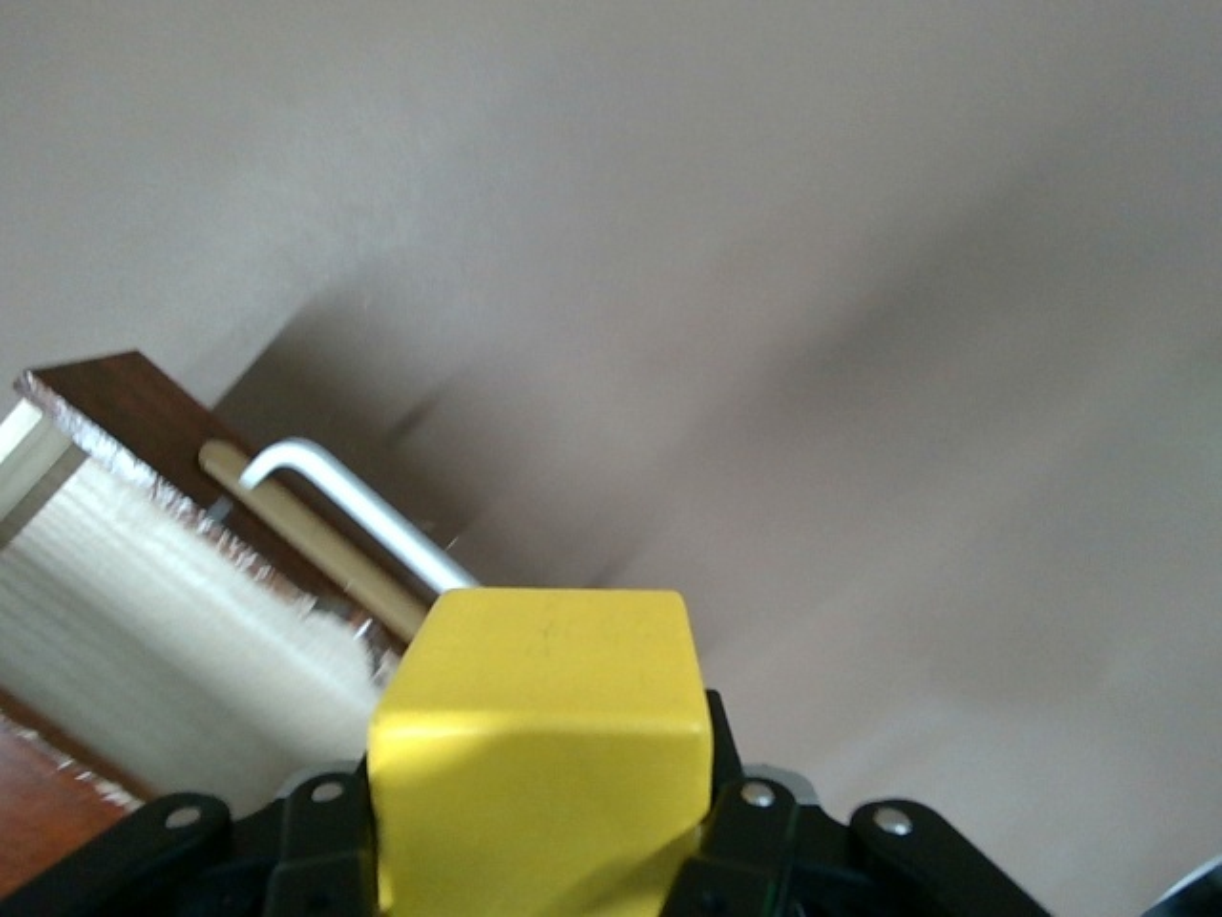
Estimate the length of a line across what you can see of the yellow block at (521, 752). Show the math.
Physical size ≈ 5.1 cm
Endpoints: (369, 752), (711, 752)
Apparent size = 711 − 369 = 342 px
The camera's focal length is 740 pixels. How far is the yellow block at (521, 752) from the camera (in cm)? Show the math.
Distance = focal length × physical size ÷ apparent size = 740 × 5.1 ÷ 342 = 11.0 cm
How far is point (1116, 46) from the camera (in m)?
0.430
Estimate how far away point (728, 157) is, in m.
0.442
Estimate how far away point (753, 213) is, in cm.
45.2
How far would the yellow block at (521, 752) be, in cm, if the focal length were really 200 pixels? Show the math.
Distance = focal length × physical size ÷ apparent size = 200 × 5.1 ÷ 342 = 3.0 cm
